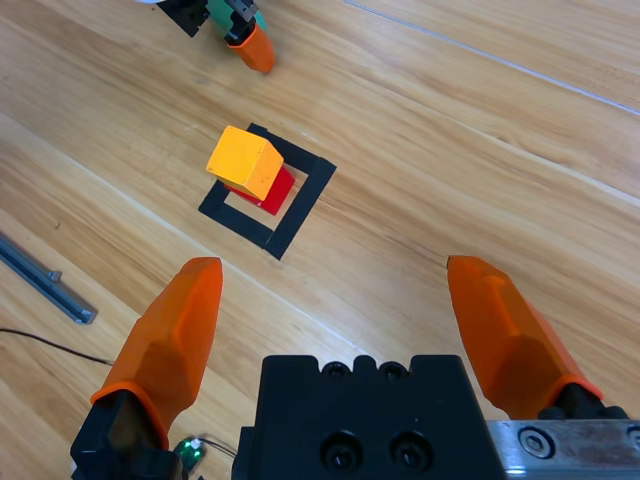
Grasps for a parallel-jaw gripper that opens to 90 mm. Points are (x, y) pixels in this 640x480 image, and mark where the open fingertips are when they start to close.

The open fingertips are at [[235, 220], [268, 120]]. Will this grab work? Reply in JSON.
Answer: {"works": true}

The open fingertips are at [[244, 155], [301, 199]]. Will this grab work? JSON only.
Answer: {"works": false, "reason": "finger_hits_object"}

